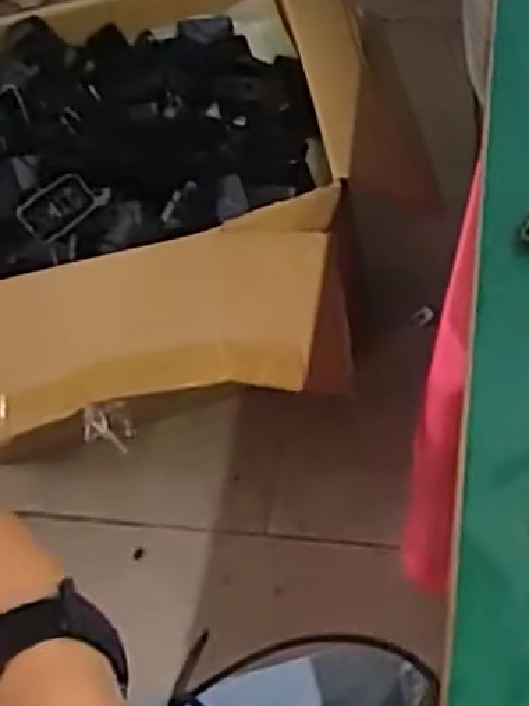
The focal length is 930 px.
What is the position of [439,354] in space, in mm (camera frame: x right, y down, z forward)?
(152, 0, 818)

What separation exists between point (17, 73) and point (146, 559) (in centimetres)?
60.1

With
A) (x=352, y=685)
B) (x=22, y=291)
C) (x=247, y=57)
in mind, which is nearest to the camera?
(x=352, y=685)

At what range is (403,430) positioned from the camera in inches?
47.04

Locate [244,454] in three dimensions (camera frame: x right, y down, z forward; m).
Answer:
(-0.022, 0.121, 1.249)

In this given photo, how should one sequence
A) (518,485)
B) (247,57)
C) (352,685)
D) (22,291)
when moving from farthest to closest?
(247,57)
(22,291)
(352,685)
(518,485)

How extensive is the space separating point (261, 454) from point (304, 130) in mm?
426

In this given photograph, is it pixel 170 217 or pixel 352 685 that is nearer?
pixel 352 685

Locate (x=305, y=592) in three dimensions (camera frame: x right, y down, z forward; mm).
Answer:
(54, 273, 1181)

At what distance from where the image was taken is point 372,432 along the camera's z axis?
3.959 ft

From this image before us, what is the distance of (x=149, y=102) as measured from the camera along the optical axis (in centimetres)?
104.4

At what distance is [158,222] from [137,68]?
27.5cm

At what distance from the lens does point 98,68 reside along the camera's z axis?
113.8cm

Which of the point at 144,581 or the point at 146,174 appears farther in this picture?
the point at 144,581

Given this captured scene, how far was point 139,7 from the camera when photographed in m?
1.099

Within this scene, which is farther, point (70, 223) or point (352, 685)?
point (70, 223)

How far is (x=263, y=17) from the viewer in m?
1.160

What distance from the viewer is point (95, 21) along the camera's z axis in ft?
3.656

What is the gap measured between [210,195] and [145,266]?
104 millimetres

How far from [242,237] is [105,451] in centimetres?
43.4

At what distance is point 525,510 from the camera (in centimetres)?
40.8

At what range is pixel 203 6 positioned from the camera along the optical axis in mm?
1115

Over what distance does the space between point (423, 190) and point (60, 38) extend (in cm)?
52.0
